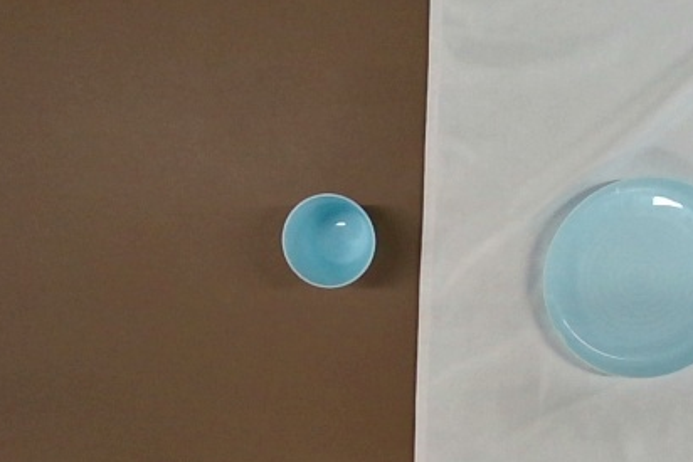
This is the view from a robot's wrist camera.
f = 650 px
Prompt: Which is the more compact object in reality, the blue cup or the blue plate at pixel column 645, row 276?
Response: The blue cup

Prompt: In image coordinates, is the blue cup located right or left of the blue plate at pixel column 645, row 276?
Response: Left

